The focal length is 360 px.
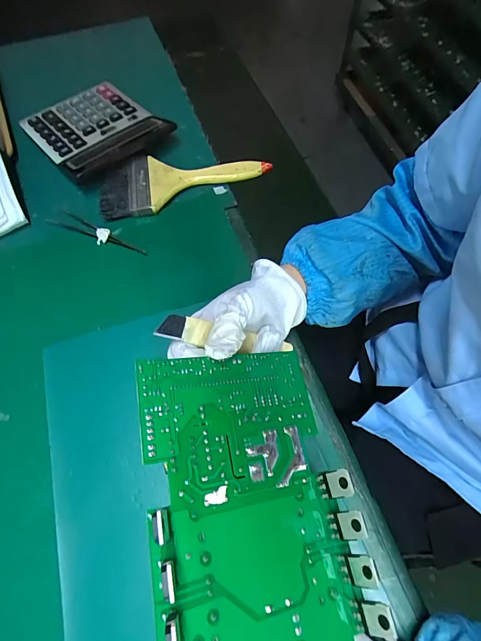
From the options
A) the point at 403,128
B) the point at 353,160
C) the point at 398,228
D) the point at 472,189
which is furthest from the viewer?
the point at 353,160

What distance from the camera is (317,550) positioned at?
21.3 centimetres

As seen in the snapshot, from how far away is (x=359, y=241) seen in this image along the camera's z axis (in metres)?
0.34

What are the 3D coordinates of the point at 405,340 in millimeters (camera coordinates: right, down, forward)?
(194, 23, 422)

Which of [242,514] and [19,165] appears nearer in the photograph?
[242,514]

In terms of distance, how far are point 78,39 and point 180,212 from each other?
0.49 metres

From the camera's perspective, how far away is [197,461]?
214mm

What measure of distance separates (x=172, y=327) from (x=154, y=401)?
6.1cm

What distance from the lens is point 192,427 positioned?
22.2cm

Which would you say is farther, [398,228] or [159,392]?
[398,228]

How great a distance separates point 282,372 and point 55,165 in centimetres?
41.4

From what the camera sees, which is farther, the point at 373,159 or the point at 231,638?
the point at 373,159

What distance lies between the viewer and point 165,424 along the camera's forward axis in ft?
0.71

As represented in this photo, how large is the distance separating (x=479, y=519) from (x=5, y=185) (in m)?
0.63

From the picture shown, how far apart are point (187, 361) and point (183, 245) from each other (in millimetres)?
209

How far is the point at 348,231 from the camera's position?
1.151 feet

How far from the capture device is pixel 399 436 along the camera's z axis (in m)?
0.41

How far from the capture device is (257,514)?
0.693 ft

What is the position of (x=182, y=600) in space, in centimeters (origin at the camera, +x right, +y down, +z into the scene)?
(-2.9, 14.1, 18.1)

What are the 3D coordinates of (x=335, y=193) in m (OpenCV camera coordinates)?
(0.432, -0.576, 1.636)

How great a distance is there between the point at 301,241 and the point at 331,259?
0.03 meters

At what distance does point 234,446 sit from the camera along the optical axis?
22.4 centimetres

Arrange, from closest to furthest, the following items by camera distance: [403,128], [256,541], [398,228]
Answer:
[256,541]
[398,228]
[403,128]
